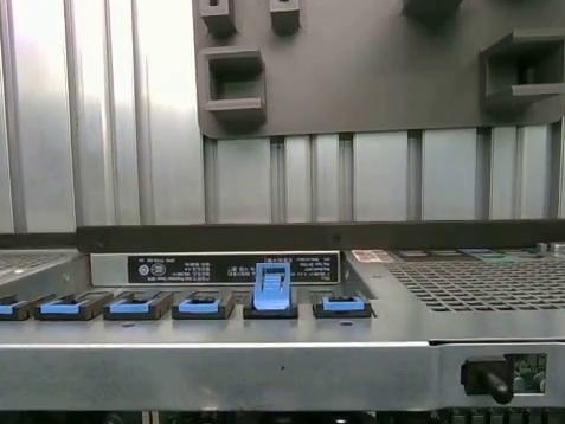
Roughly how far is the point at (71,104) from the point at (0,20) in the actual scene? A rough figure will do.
around 65 millimeters

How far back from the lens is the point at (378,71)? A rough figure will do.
around 268 millimeters

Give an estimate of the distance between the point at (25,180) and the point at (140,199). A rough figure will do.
around 72 millimeters

